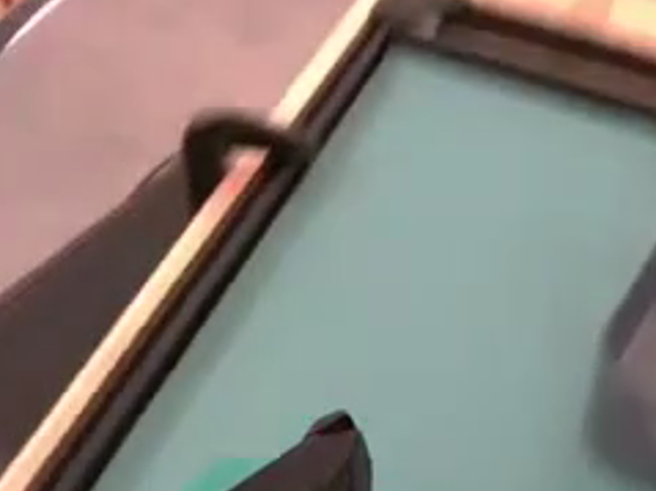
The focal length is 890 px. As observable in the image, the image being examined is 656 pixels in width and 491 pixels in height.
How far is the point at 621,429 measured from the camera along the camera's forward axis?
404mm

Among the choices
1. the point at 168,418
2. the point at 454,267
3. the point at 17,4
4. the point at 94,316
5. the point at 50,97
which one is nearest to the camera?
the point at 168,418

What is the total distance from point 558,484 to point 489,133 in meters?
0.256

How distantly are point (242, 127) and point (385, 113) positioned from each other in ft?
0.343

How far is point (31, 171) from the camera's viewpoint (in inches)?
71.06

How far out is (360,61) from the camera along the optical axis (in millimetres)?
629

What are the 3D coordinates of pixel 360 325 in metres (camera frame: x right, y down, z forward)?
(0.020, 0.044, 0.494)

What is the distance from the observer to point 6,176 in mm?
1797

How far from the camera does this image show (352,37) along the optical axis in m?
0.643

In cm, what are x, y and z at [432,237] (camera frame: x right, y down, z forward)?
(6.4, -0.5, 53.5)

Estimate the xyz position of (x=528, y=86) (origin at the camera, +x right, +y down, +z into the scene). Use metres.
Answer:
(0.143, -0.113, 0.624)

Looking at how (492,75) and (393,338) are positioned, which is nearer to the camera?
(393,338)

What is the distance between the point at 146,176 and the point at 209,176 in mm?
1237

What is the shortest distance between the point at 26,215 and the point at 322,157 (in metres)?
1.270

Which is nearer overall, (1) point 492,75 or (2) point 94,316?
(1) point 492,75

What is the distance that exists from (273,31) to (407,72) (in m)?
1.492

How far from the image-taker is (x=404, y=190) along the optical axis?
559 mm

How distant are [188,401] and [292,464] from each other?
1.264 ft

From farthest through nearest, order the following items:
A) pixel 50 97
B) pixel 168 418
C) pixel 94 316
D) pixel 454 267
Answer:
pixel 50 97, pixel 94 316, pixel 454 267, pixel 168 418

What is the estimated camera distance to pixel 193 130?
563 millimetres

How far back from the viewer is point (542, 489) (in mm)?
425

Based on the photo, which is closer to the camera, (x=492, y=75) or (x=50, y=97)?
(x=492, y=75)

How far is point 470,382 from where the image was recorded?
46.7 cm
